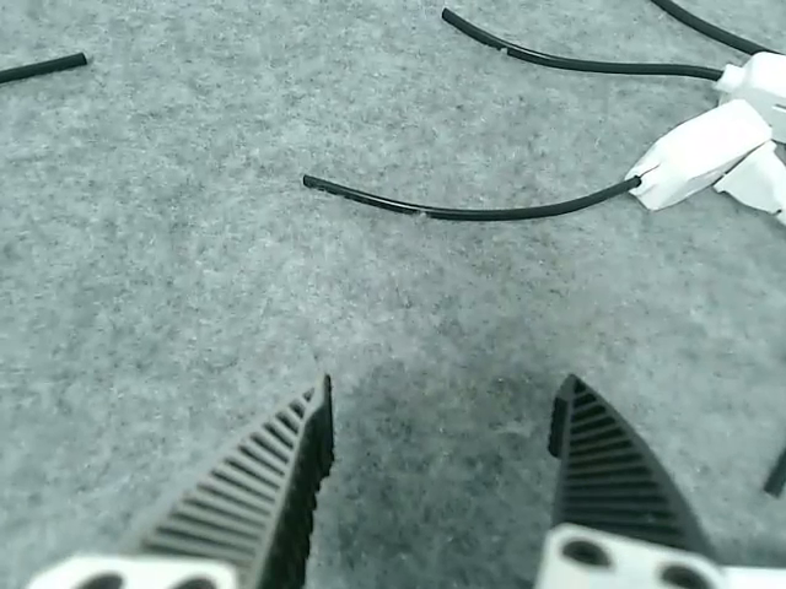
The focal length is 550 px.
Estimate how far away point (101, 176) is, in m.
0.198
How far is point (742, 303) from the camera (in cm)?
20.7
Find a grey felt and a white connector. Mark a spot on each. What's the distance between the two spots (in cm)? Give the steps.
Grey felt: pixel (184, 287), depth ≈ 18.4 cm
White connector: pixel (696, 152), depth ≈ 20.3 cm
Offset in the image plane ≈ 18.7 cm
Depth offset = 20.3 − 18.4 = 1.9 cm
Straight-line distance = √(offset in the image plane² + depth offset²) = √(18.7² + 1.9²) = 18.8 cm
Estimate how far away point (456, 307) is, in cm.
19.3
